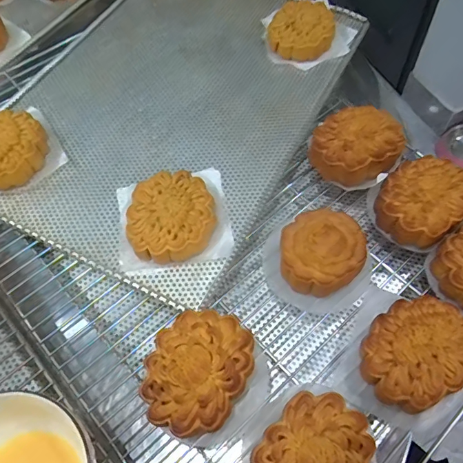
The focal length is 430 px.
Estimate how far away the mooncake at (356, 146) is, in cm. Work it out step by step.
Endpoints: (308, 146), (405, 146)
Physical size ≈ 9.6 cm
Size in the image = 405 - 308 = 97 px
Depth = focal length · physical size / size in the image = 430 · 9.6 / 97 = 42.6 cm
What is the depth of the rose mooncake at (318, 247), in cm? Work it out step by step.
Endpoints: (322, 208), (322, 297)
Physical size ≈ 7.6 cm
Size in the image = 297 - 208 = 89 px
Depth = focal length · physical size / size in the image = 430 · 7.6 / 89 = 36.7 cm
